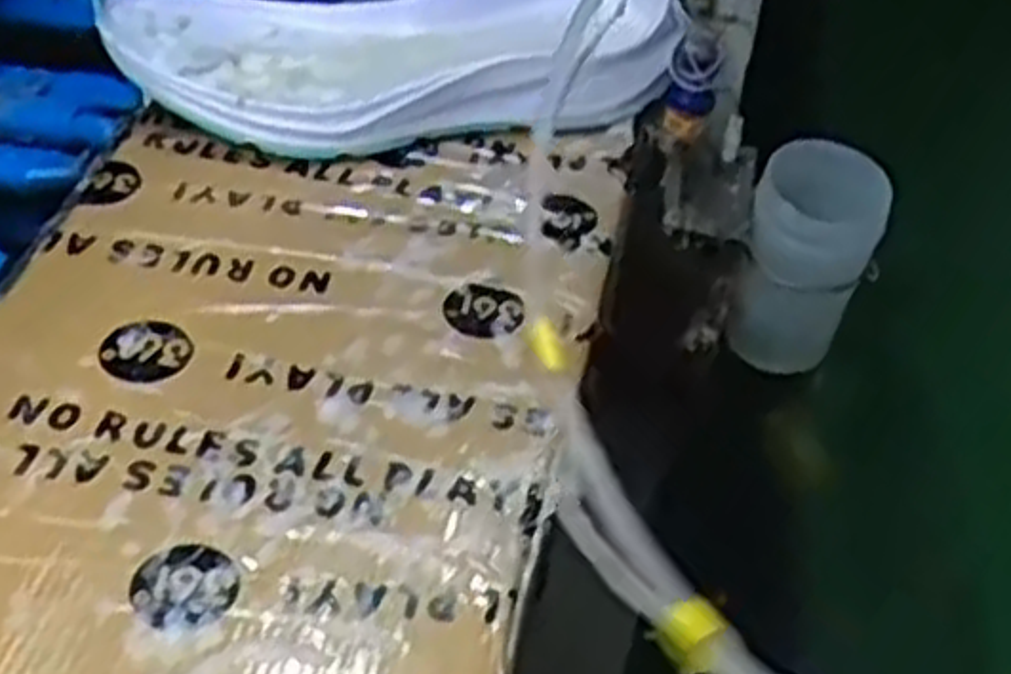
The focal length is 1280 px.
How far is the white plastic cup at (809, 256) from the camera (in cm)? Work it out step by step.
Opposite edges: (849, 145), (758, 370)
Real size ≈ 14.5 cm
Apparent size = sqrt((849 - 758)^2 + (370 - 145)^2) = 243 px
Depth = focal length * real size / apparent size = 1280 * 14.5 / 243 = 76.4 cm
